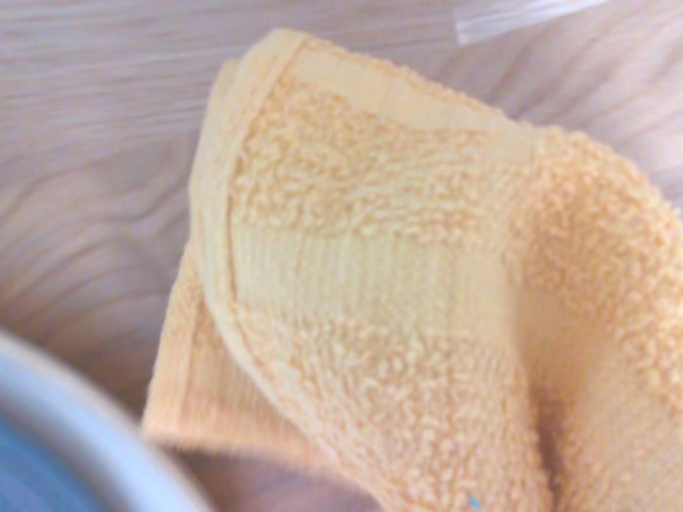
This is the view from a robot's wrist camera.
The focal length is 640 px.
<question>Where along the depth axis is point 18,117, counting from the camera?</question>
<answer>0.189 m</answer>
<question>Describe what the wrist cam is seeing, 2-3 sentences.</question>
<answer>A crumpled yellow-orange terry cloth, with a smooth woven band near its hem, fills most of the view. It lies on a light wood-grain surface. At the lower left is part of a round object with a pale rim and a blue inside, cut off by the frame.</answer>
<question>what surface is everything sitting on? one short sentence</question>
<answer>It's a light wood-grain surface.</answer>
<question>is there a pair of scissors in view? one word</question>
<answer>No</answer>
